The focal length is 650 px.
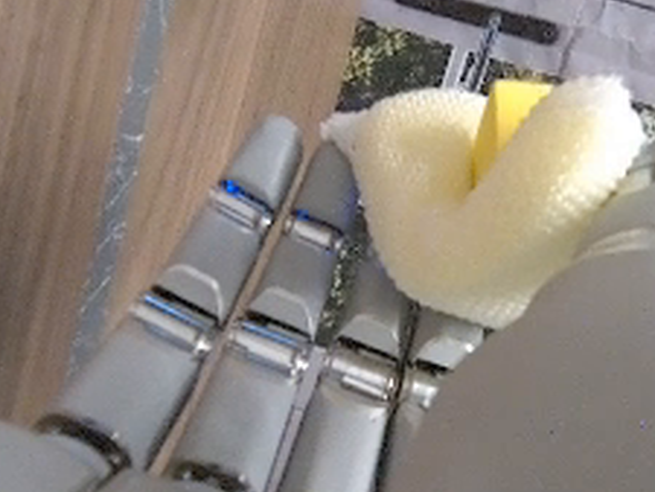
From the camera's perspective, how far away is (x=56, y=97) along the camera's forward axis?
0.221 m

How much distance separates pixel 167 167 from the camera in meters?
0.296

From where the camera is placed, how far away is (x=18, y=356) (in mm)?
230

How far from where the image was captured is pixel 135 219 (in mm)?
282

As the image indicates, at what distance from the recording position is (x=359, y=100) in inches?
19.92

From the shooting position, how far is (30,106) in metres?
0.211

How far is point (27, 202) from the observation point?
8.59 inches

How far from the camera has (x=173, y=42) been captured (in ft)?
0.909

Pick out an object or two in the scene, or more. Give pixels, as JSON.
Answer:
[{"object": "bright yellow block", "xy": [510, 126]}, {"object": "pale cream sponge", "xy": [490, 199]}]

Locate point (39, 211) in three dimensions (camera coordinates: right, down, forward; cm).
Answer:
(-9.0, -0.8, 22.5)

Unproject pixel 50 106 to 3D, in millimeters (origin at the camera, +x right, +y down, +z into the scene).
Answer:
(-83, -37, 220)

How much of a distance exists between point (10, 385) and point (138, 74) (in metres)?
0.112
